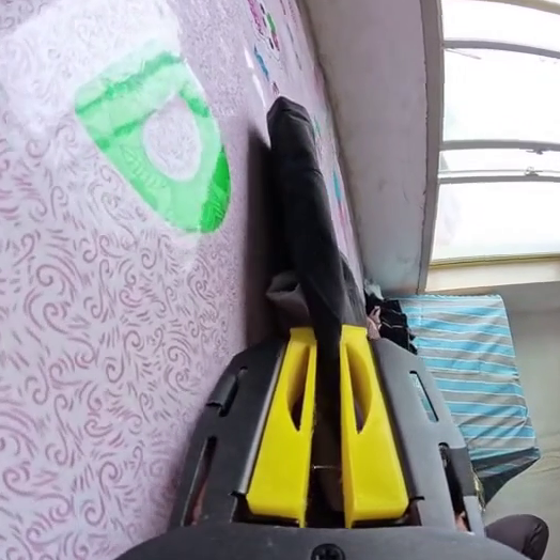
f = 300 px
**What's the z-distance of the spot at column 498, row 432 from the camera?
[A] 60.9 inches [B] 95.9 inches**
A

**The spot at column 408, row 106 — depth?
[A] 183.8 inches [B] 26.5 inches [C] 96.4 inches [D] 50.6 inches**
D

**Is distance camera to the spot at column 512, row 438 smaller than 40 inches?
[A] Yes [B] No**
B

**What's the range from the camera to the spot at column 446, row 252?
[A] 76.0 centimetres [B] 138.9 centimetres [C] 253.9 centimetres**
C

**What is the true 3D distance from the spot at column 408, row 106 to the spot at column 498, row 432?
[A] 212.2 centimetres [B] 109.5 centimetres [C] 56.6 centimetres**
A

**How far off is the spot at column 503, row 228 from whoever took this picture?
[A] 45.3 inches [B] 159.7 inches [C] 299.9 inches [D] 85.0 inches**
D

